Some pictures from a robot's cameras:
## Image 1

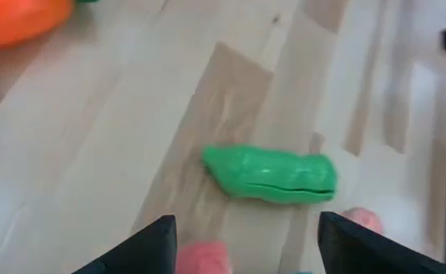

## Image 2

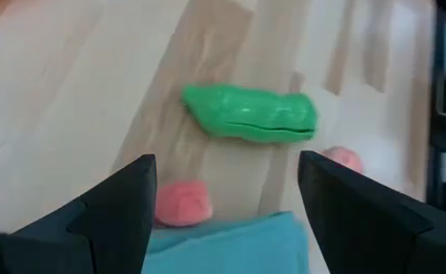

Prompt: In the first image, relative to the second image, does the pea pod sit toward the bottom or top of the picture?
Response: Bottom.

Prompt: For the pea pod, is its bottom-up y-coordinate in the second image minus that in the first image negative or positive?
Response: Positive.

